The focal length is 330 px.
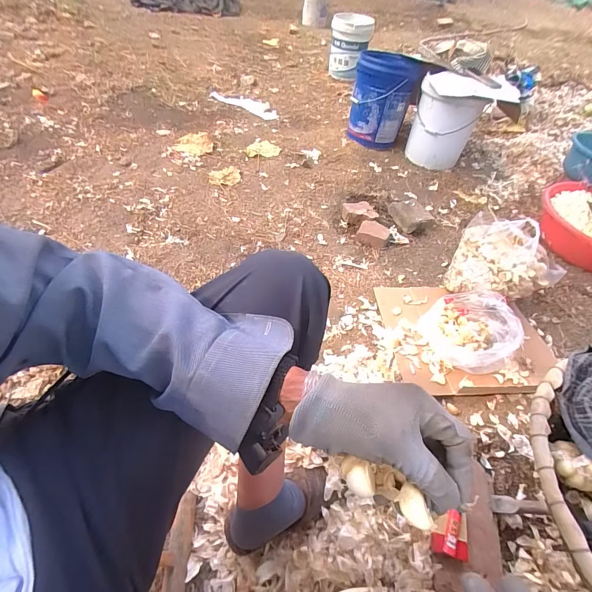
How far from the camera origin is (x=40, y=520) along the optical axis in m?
0.278

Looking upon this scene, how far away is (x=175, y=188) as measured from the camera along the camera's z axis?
140.6cm

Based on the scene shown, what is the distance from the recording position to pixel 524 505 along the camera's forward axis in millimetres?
659

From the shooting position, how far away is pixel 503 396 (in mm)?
883

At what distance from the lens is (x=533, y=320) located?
43.52 inches

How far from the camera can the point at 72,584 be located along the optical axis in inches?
10.51

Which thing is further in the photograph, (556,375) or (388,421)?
(556,375)

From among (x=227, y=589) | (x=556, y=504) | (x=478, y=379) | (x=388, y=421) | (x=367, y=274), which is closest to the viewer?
(x=388, y=421)

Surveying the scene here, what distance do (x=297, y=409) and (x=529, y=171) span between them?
6.952 feet

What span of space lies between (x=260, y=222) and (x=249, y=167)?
466mm

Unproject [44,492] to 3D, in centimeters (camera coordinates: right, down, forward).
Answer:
(-21.9, 17.0, 28.6)

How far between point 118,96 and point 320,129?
1.262 metres

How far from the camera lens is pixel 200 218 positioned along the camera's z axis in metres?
1.251

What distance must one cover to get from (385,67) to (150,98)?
4.854 ft

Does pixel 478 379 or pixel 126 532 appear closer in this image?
pixel 126 532

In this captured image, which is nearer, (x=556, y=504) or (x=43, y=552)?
(x=43, y=552)

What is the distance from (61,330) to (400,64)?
1.947 meters

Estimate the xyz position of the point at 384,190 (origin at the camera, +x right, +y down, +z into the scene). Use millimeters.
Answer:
(414, -498, 1549)

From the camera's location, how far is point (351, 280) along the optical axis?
3.702ft

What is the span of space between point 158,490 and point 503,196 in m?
1.874

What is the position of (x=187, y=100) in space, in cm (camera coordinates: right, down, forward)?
(-69.9, -125.6, 211.9)

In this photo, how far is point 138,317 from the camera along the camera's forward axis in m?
0.299

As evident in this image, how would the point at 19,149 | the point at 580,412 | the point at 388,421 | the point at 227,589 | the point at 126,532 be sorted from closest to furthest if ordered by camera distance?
the point at 388,421
the point at 126,532
the point at 580,412
the point at 227,589
the point at 19,149
